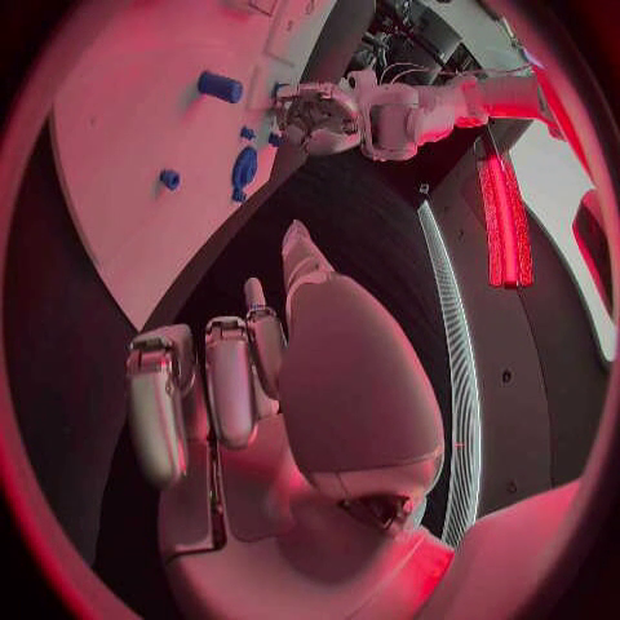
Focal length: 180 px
Prompt: the depth at the surface at (408,270)? Answer in centimetres. Leave out the unit.
Response: 135

Prompt: the depth at the surface at (382,284)? Answer in centimetres. Leave out the unit.
Response: 112

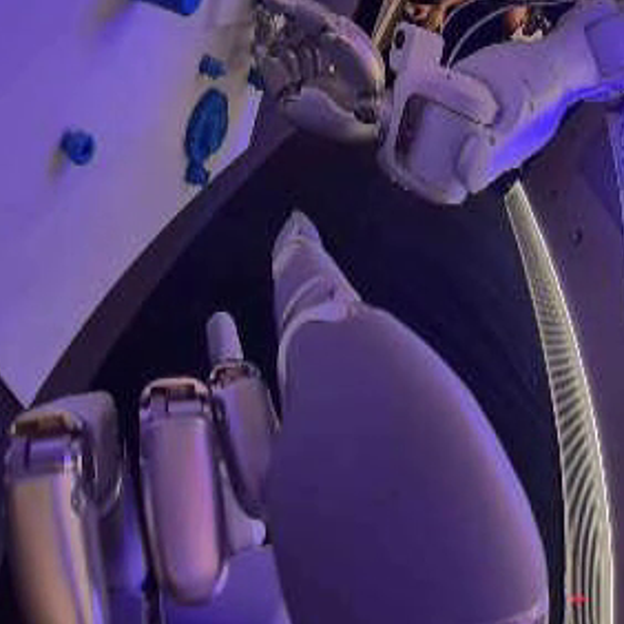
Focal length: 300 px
Prompt: the depth at the surface at (547,366)? Answer in centimetres. Leave out the unit.
Response: 133

Prompt: the depth at the surface at (89,151)? Answer in centimetres. Leave out the unit.
Response: 12

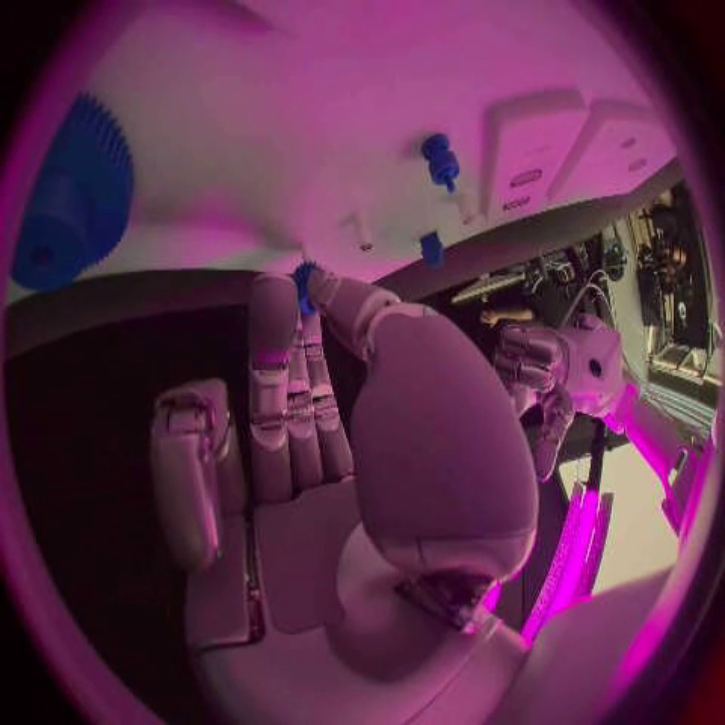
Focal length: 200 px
Prompt: the depth at the surface at (441,153)? Answer in centimetres. Leave out the unit.
Response: 7

Prompt: the depth at the surface at (287,178)? Answer in centimetres. Leave out the unit.
Response: 7

